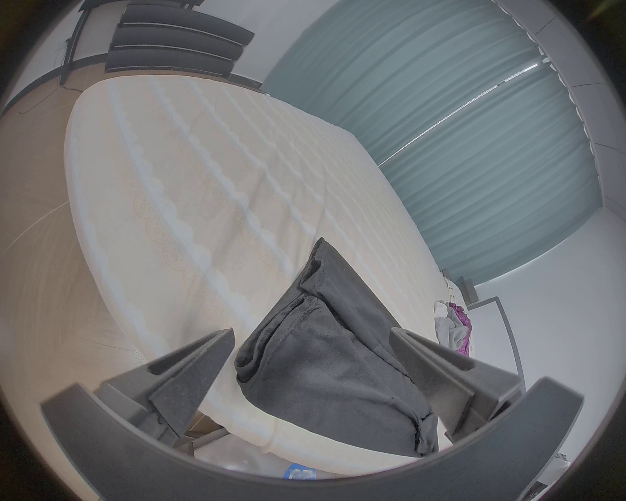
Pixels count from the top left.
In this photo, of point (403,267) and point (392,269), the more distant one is point (403,267).
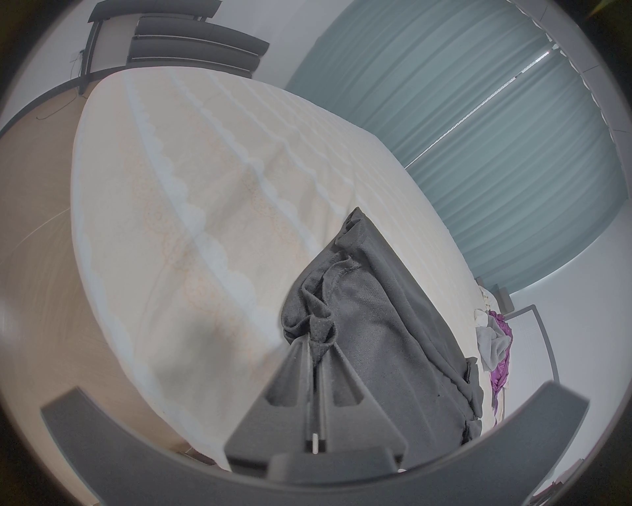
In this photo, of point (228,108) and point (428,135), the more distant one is point (428,135).
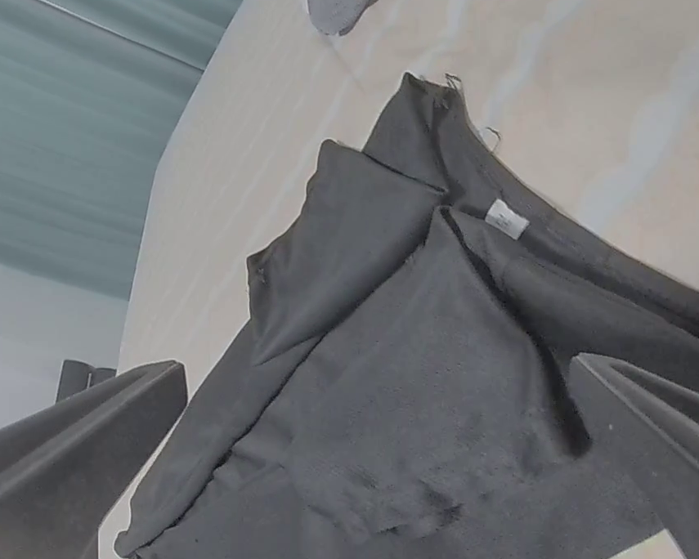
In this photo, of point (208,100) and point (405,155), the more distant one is point (208,100).
